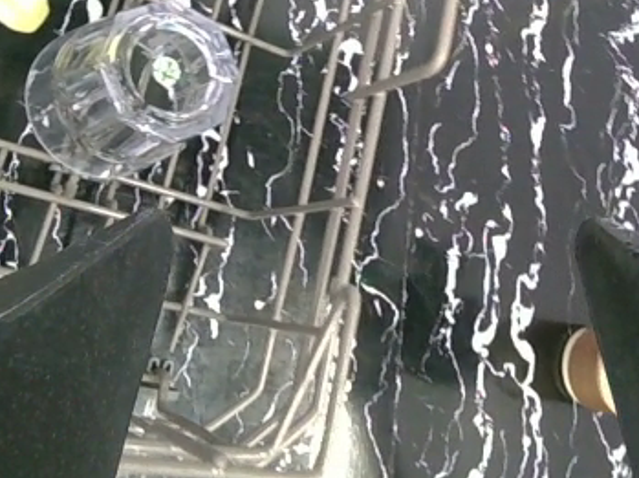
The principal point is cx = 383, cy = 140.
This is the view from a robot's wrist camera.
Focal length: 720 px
Q1. Compute the position of the cup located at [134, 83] relative to the camera in cm. Axis convention: x right, y up, z backward.
A1. (-11.0, 2.5, -31.5)

